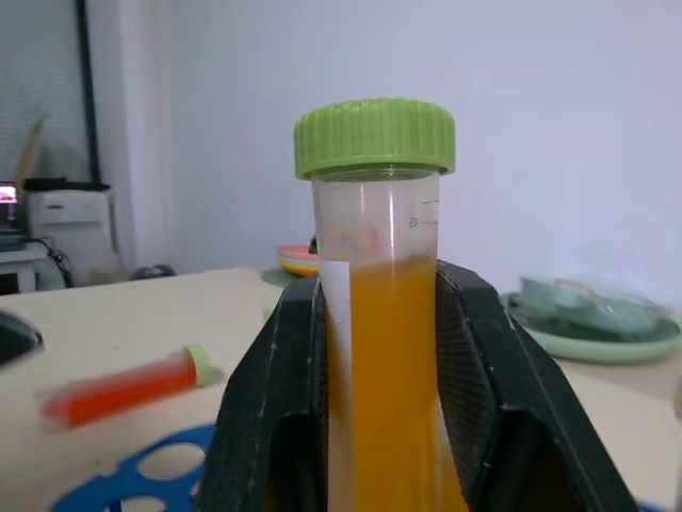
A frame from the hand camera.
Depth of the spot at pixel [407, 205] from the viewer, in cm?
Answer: The camera is 7.6 centimeters from the spot at pixel [407, 205].
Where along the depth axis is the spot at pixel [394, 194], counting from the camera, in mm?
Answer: Maybe 75 millimeters.
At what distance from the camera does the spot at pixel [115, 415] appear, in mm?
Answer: About 300 millimeters.
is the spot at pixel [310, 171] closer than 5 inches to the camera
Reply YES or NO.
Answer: YES
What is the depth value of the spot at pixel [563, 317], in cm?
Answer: Roughly 42.5 centimeters.
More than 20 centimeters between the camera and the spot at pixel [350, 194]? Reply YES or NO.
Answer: NO
